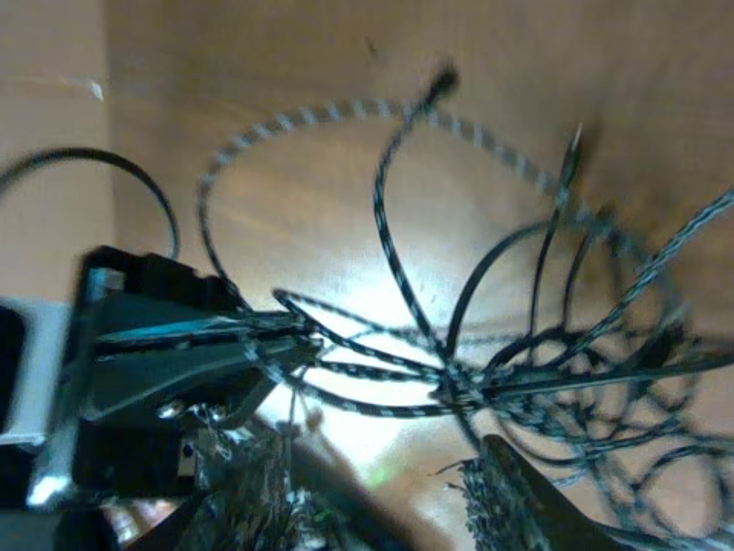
The picture puts point <272, 513> at a depth of 8 cm.
The picture puts point <263, 430> at a depth of 56 cm.
The actual distance between point <528, 358> and point <595, 505> is close to 9 cm.
Ranking point <338, 141> and point <447, 303> by depth, the farther comes out as point <338, 141>.
Of point <595, 505> and point <234, 187>, the one nearer the lens is point <595, 505>.
